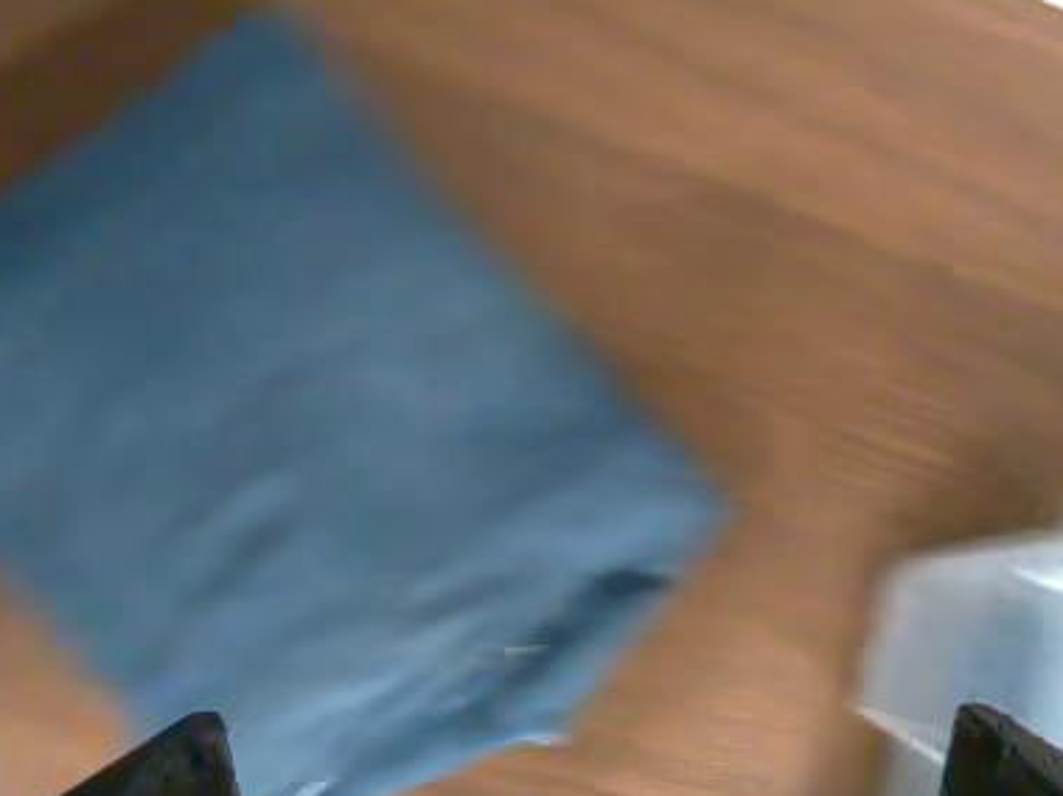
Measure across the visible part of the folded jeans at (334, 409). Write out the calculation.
Physical span ≈ 19.6 cm
Edges: (71, 633), (501, 269)
Span in pixels = sqrt((501 - 71)^2 + (633 - 269)^2) = 563 px
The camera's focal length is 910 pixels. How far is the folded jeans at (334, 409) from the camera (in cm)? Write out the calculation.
Distance from the camera = focal length * physical span / span in pixels = 910 * 19.6 / 563 = 31.7 cm
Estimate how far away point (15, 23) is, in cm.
34.0
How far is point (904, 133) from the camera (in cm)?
40.9
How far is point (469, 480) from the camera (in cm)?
31.0
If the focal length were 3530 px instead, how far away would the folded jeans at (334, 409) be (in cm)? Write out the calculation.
Distance from the camera = focal length * physical span / span in pixels = 3530 * 19.6 / 563 = 122.9 cm
